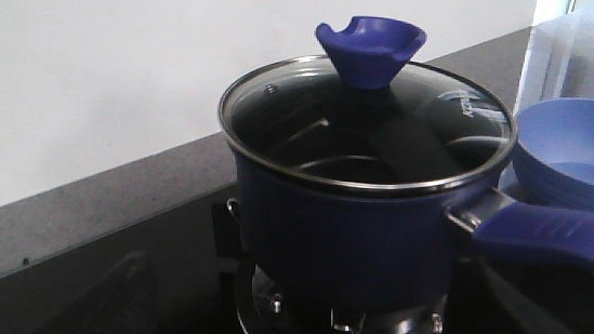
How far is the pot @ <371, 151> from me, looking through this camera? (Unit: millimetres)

Approximately 259 millimeters.

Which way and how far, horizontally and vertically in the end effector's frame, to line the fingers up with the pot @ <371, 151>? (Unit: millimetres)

Right 34 millimeters / down 24 millimeters.

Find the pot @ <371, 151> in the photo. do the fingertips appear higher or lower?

Lower.

